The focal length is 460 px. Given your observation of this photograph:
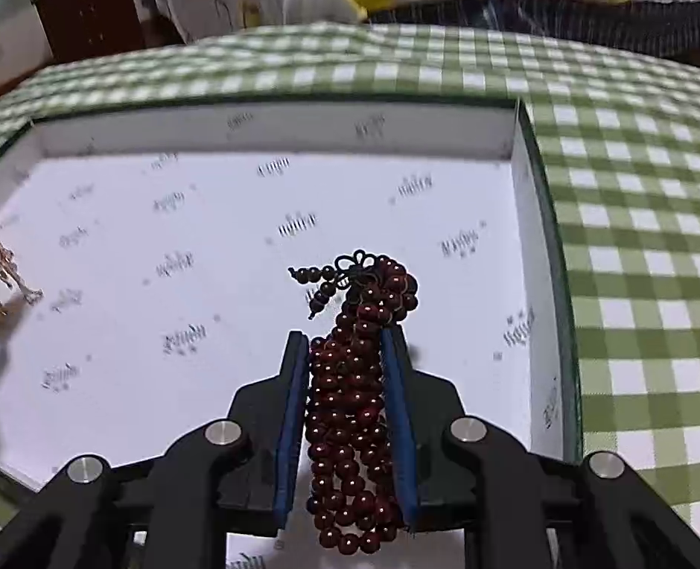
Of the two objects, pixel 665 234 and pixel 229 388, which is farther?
pixel 665 234

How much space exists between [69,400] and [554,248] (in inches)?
7.50

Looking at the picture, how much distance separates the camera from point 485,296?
172 millimetres

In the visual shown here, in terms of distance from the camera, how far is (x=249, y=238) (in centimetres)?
20.4

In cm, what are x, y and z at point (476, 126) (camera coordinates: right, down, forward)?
(6.4, -7.8, 21.4)

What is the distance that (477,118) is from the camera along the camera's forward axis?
0.21m

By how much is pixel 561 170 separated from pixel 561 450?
16.2cm

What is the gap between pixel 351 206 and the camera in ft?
0.69

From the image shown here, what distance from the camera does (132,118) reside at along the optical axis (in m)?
0.25

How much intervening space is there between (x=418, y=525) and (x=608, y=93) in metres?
0.30

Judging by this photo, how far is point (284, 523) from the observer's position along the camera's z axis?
6.8 centimetres

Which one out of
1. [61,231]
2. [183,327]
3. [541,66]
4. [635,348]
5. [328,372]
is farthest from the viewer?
[541,66]

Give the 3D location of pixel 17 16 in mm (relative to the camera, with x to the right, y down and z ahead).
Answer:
(-1723, -1316, 1569)

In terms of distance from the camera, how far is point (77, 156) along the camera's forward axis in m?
0.27

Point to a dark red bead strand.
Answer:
(354, 393)

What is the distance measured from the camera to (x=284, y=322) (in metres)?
0.17

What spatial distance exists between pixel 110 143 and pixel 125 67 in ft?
0.55

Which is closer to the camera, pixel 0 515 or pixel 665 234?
pixel 0 515
